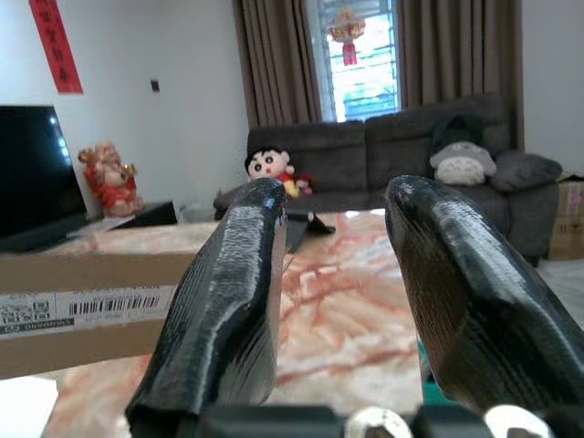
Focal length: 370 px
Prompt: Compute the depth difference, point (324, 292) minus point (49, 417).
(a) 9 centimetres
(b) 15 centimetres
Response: b

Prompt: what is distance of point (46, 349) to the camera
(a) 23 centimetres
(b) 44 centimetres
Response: a

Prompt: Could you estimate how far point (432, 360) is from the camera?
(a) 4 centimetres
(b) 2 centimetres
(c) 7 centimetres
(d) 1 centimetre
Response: c

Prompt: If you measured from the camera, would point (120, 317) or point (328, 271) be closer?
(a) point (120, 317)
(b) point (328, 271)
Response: a

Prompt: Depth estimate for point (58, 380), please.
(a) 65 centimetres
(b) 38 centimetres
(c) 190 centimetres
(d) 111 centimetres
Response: b

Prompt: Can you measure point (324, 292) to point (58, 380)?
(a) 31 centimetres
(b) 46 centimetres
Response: a

